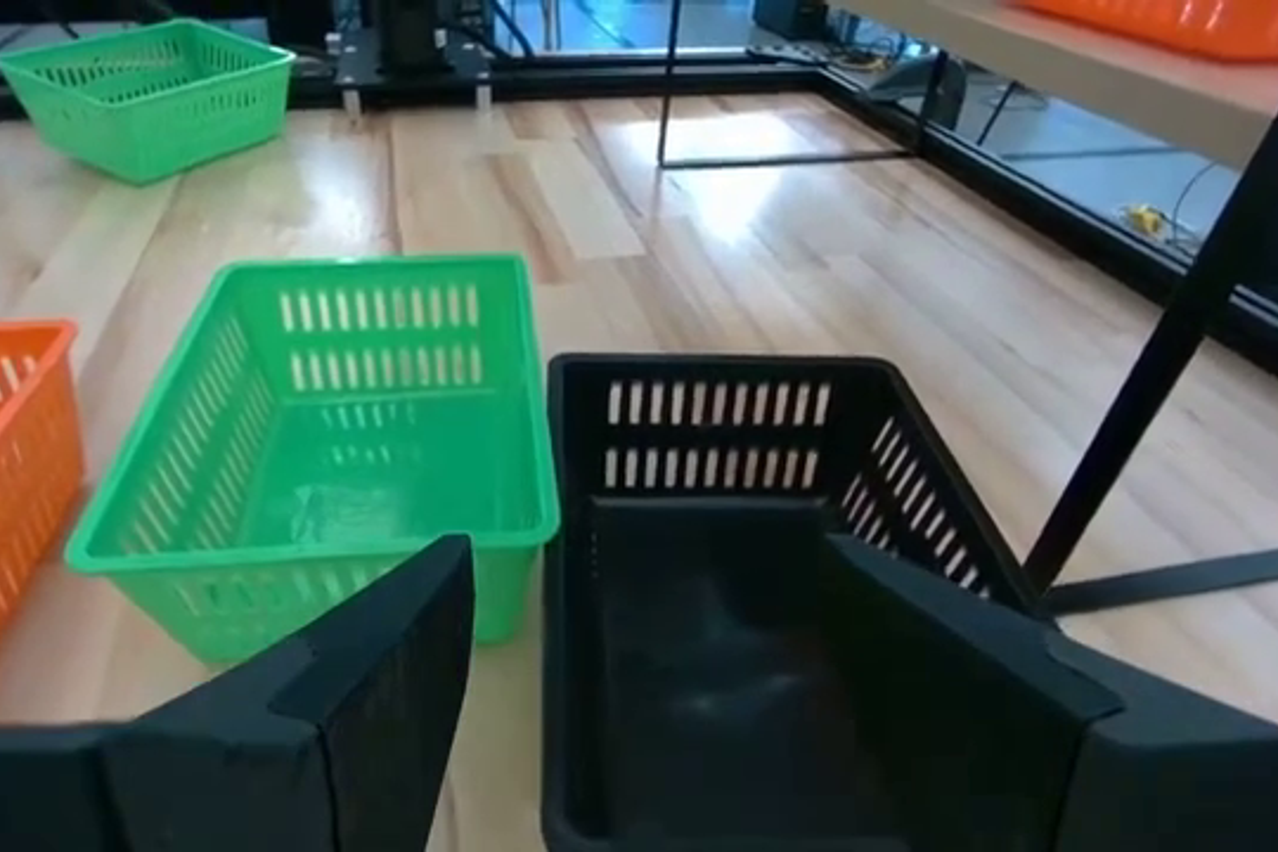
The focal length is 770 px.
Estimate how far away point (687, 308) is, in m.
0.387
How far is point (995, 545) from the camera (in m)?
0.186
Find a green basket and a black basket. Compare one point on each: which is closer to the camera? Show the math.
Green basket: at (150, 98), depth ≈ 45.5 cm
Black basket: at (734, 457), depth ≈ 26.1 cm
Comparison: 26.1 < 45.5
Answer: black basket
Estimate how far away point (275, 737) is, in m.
0.054
